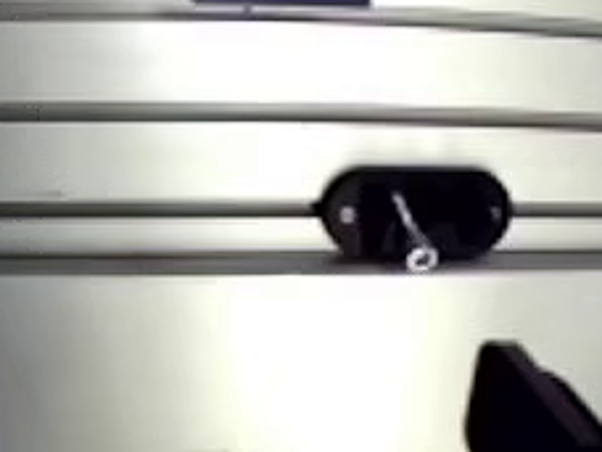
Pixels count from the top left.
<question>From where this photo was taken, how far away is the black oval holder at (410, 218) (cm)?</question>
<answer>Roughly 51 centimetres</answer>
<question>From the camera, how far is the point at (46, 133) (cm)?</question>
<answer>Roughly 47 centimetres</answer>
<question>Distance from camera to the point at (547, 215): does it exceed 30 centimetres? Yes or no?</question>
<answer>Yes</answer>
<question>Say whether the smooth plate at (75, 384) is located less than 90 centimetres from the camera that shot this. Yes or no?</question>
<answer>Yes</answer>
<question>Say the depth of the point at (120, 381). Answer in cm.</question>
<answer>Roughly 52 centimetres</answer>
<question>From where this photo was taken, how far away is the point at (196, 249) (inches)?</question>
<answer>Roughly 20 inches</answer>
